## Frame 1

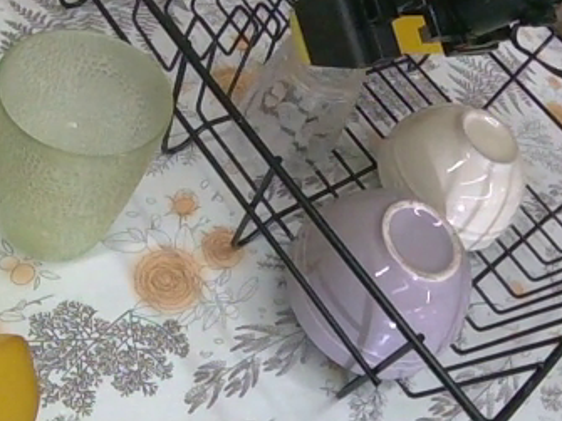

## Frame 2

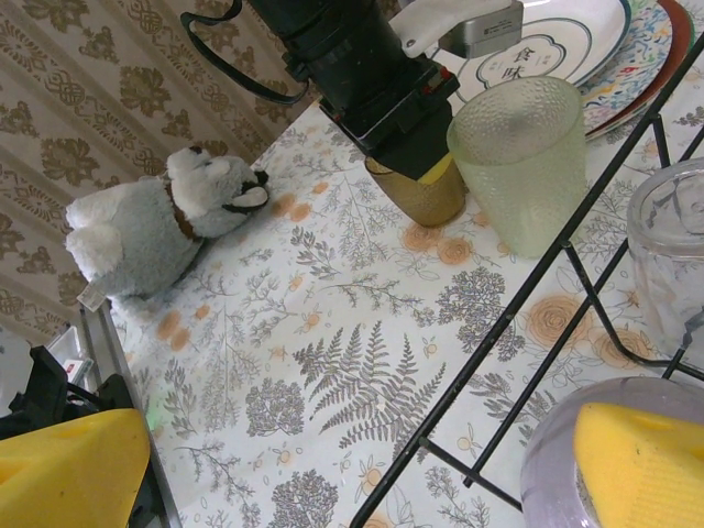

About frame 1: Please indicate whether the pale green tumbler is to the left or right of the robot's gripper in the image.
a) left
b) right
a
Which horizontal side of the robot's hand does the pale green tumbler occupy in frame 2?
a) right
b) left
a
